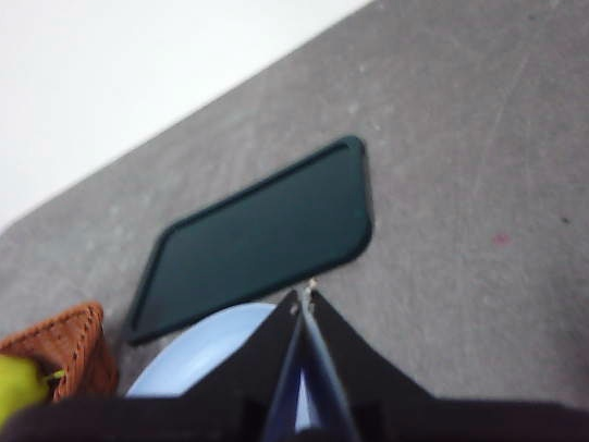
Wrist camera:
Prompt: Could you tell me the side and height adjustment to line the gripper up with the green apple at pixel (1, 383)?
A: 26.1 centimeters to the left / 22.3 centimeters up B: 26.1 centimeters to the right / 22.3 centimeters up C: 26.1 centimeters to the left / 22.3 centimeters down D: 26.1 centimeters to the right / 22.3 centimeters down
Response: C

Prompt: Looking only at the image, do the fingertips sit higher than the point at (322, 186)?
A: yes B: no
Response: B

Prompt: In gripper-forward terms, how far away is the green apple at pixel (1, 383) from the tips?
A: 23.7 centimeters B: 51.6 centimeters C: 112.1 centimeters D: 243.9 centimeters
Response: A

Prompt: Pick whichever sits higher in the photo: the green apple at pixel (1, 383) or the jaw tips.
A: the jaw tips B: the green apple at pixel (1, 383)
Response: A

